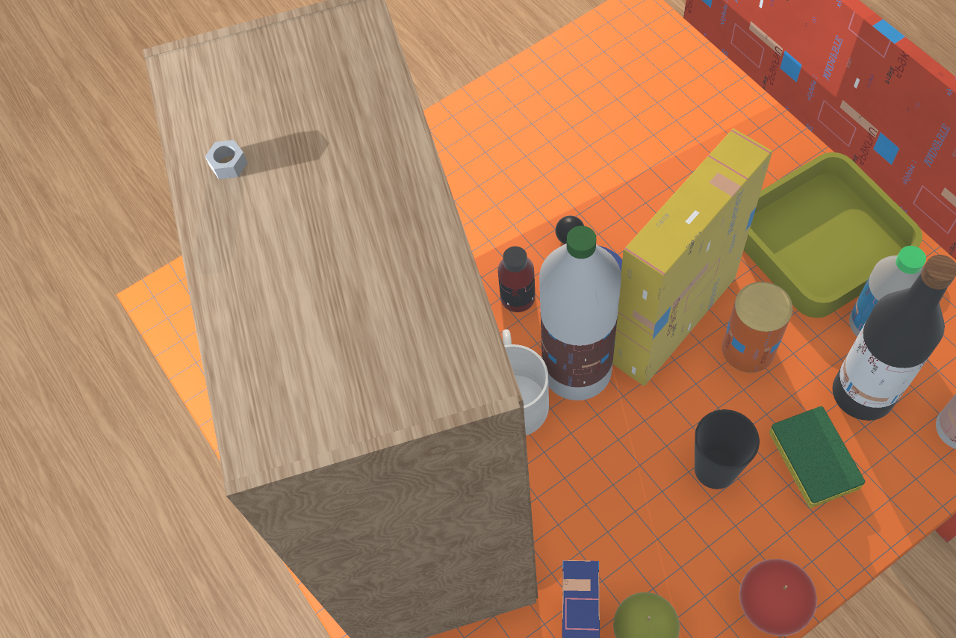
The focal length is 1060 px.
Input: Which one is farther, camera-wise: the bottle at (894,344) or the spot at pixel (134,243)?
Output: The spot at pixel (134,243).
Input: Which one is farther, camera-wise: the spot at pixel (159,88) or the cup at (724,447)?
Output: The cup at (724,447).
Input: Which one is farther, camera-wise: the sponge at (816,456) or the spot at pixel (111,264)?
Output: The spot at pixel (111,264).
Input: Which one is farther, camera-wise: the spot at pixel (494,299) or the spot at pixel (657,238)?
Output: The spot at pixel (494,299).
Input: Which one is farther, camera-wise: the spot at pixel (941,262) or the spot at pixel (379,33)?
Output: The spot at pixel (941,262).
